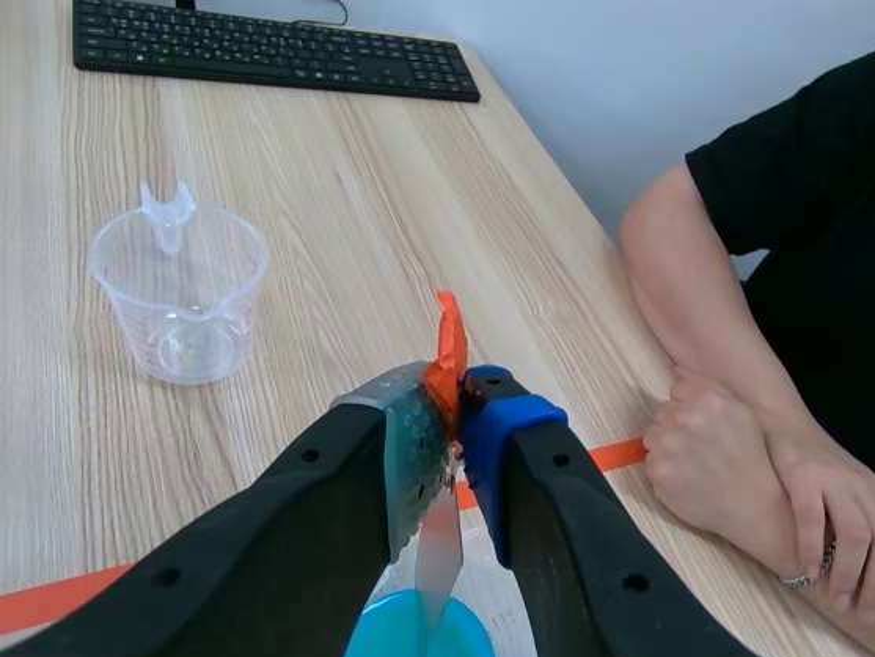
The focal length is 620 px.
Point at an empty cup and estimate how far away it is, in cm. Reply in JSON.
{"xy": [178, 293], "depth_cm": 42.3}
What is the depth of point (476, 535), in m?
0.387
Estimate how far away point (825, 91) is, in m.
0.480
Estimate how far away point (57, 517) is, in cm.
32.7
